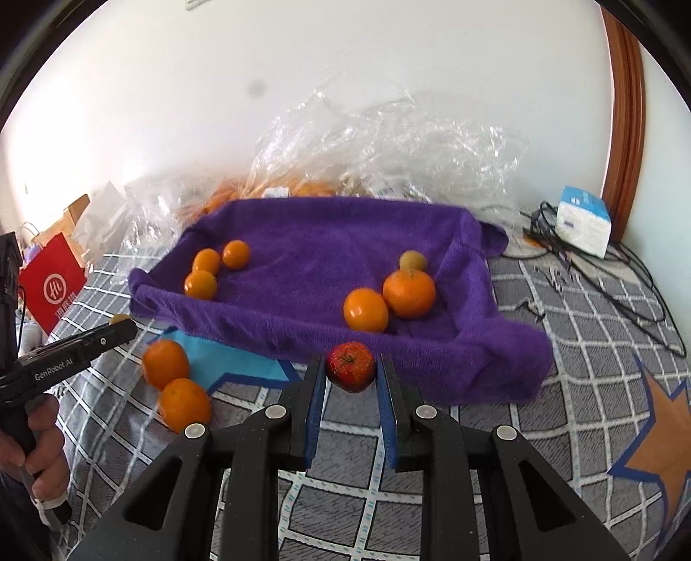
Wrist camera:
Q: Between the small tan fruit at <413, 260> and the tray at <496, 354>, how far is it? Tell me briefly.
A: Estimated: 11.9 cm.
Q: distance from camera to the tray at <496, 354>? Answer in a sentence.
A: It's roughly 13.5 cm from the lens.
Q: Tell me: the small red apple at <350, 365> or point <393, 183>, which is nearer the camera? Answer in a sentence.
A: The small red apple at <350, 365> is closer.
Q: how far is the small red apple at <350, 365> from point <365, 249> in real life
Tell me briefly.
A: Around 18.6 cm, point to point.
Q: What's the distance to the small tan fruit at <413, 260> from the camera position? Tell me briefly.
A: Roughly 23.1 cm.
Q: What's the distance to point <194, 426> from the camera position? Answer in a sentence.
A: I'd say 6.4 cm.
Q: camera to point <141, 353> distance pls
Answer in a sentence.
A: The camera is 19.8 cm from point <141, 353>.
